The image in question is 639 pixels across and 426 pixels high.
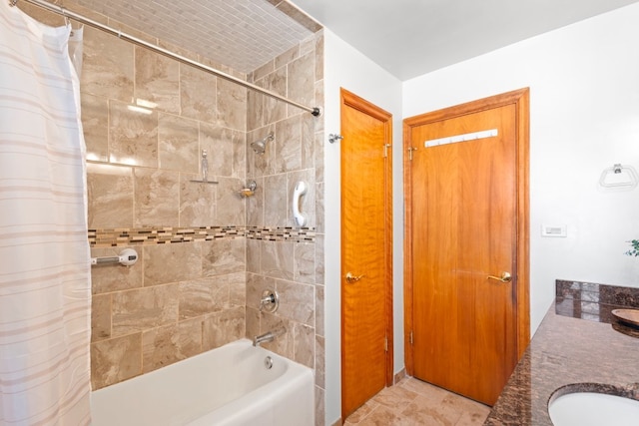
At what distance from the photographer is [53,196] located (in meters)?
0.85

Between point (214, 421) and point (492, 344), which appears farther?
point (492, 344)

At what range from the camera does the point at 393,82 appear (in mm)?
2391

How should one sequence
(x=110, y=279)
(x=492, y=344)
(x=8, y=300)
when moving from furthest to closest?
(x=492, y=344) > (x=110, y=279) > (x=8, y=300)

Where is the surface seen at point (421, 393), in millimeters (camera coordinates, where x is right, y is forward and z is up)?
(779, 2209, -1376)

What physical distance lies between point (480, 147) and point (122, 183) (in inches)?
92.4

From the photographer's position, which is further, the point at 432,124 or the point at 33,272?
the point at 432,124

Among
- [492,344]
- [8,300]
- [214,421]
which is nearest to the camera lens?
[8,300]

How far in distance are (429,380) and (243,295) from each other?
1639 mm

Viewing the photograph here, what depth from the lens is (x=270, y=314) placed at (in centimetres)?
204

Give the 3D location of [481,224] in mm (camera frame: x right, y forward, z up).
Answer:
(1156, 2068, -85)

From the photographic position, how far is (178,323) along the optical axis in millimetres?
1893

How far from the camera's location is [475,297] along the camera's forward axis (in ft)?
6.84

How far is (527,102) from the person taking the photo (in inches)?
73.7

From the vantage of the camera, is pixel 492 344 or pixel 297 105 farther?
pixel 492 344

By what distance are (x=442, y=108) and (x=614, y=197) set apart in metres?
1.18

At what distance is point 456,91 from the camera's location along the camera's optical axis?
7.18 feet

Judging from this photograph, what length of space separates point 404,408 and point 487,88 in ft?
7.64

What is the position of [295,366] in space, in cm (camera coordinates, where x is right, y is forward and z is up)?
(-15, 180, -95)

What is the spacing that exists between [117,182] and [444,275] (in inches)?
90.3

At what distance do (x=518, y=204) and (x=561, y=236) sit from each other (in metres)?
0.30

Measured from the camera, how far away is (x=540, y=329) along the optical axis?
4.18 feet

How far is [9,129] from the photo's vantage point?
0.74 metres
